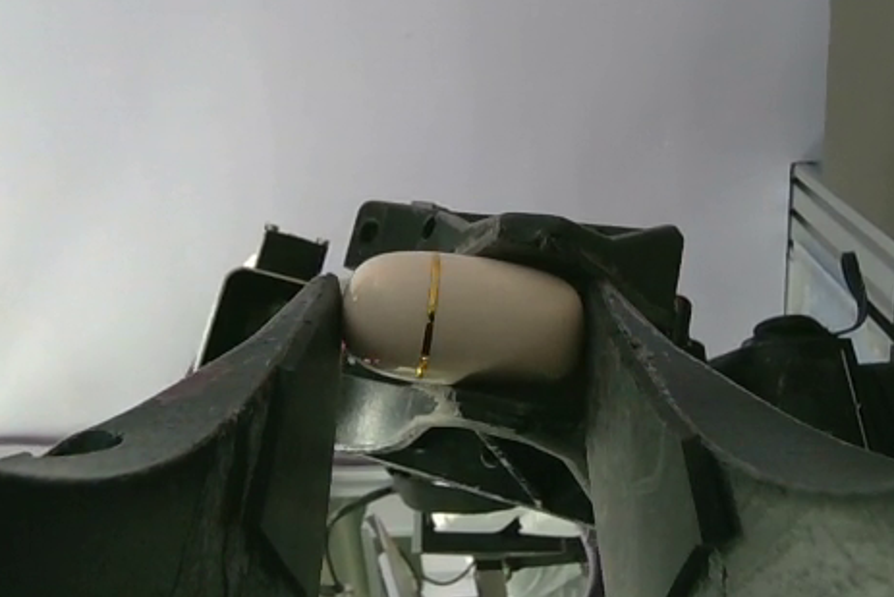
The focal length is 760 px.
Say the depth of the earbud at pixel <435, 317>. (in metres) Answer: 0.122m or so.
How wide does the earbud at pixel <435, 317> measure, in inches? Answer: I'd estimate 0.8in.
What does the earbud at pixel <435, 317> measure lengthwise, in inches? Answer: Somewhere around 1.6in.
